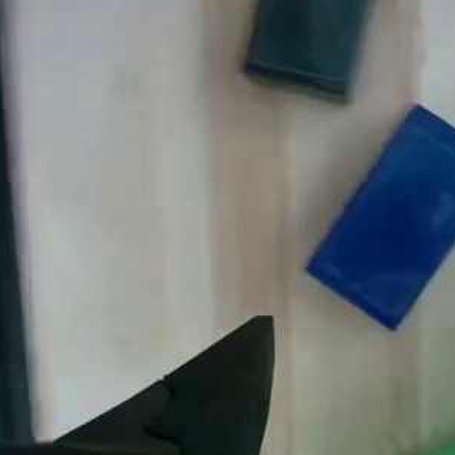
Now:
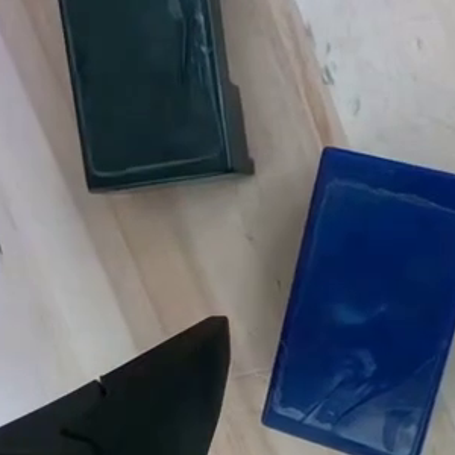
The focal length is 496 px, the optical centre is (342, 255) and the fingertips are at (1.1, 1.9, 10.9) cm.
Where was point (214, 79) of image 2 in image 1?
[358, 30]
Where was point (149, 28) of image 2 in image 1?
out of view
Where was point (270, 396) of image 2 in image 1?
[316, 257]
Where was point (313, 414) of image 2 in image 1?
[344, 276]
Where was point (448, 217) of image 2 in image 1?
out of view
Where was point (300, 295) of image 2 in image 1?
[361, 199]
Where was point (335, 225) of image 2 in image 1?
[408, 154]
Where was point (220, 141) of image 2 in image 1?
[345, 72]
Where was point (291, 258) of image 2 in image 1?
[358, 172]
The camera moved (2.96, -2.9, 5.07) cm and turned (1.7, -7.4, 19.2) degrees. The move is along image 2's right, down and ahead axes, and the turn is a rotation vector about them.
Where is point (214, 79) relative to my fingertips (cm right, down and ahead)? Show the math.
In image 1: (358, 30)
Lens distortion: small
With the camera's turn undone = (358, 30) rotated by (-1.7, 7.4, -19.2) degrees = (349, 43)
Disparity in x = 349 − 214 = 135 px
Pixels from centre = 349 − 342 = 7 px
Depth = (focal length × move right − pixels from centre × move ahead) ÷ disparity = (496 × 2.96 − 7 × 5.07) ÷ 135 = (1468.16 − 35.49) ÷ 135 = 1432.67 ÷ 135 = 10.6 cm
Right of the camera = (x − centre x) × depth ÷ focal length = (214 − 342) × 10.6 ÷ 496 = -2.7 cm
Down from the camera = (y − centre y) × depth ÷ focal length = (79 − 255) × 10.6 ÷ 496 = -3.8 cm
Offset = (right, down, depth) − fingertips = (-2.7, -3.8, 10.6) − (1.1, 1.9, 10.9) = (-3.8, -5.7, -0.3) cm
Between the fingers? no
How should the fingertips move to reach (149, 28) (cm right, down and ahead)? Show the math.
In image 1: out of view, so can't triangulate
Depth ≈ 10.6 cm
Right of the camera = (x − centre x) × depth ÷ focal length = (149 − 342) × 10.6 ÷ 496 = -4.1 cm
Down from the camera = (y − centre y) × depth ÷ focal length = (28 − 255) × 10.6 ÷ 496 = -4.9 cm
Offset = (right, down, depth) − fingertips = (-4.1, -4.9, 10.6) − (1.1, 1.9, 10.9) = (-5.2, -6.8, -0.3) cm
Between the fingers? no
